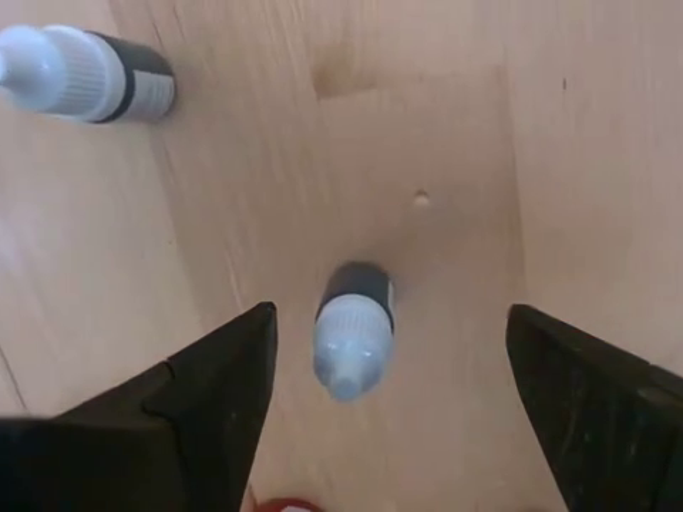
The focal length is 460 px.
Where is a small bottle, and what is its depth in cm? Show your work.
Location: (73, 73)
Opposite edges: (62, 115), (82, 29)
Span in pixels = √((82 − 62)² + (115 − 29)²) = 88 px
Actual span ≈ 1.7 cm
Distance from the camera = focal length × actual span ÷ span in pixels = 460 × 1.7 ÷ 88 = 8.9 cm
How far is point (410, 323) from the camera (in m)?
0.133
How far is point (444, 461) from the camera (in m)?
0.146
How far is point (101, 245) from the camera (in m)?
0.131
